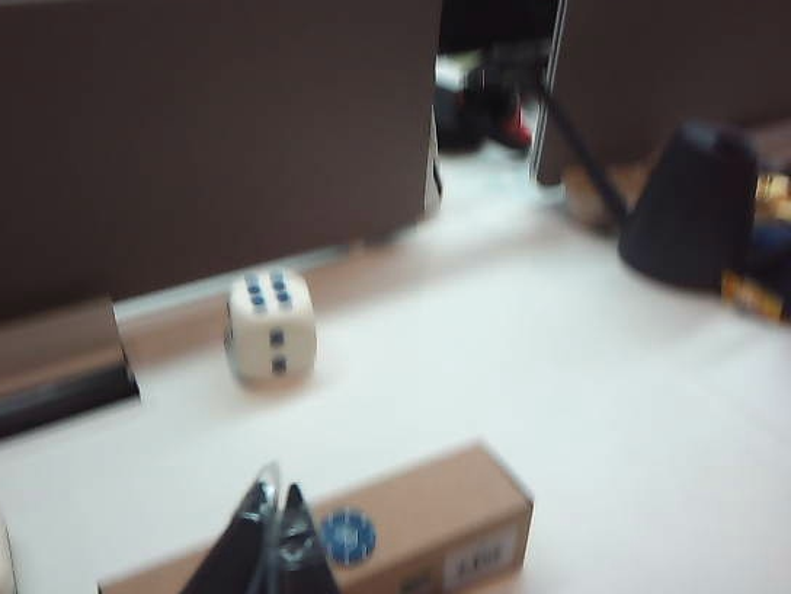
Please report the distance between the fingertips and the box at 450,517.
The gap is 40.1 cm.
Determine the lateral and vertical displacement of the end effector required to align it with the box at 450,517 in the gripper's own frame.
Move the gripper 8.4 cm right and 30.6 cm down.
